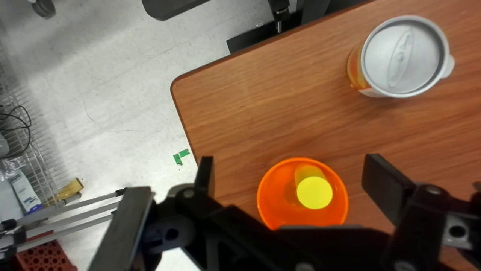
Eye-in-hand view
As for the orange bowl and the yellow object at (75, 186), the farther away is the yellow object.
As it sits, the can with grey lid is seven centimetres tall.
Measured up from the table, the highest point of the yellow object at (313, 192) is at six centimetres.
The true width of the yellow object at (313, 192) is three centimetres.
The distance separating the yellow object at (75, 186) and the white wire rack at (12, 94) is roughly forty-eight centimetres.
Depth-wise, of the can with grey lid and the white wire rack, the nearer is the can with grey lid.
